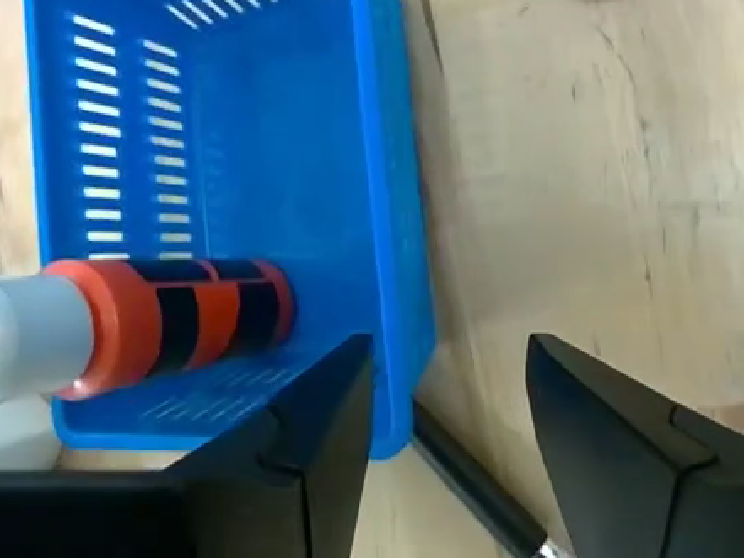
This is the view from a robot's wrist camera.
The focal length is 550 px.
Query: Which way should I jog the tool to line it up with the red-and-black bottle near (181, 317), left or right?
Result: left
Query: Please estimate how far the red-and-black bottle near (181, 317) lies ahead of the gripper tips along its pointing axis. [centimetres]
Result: 3.1
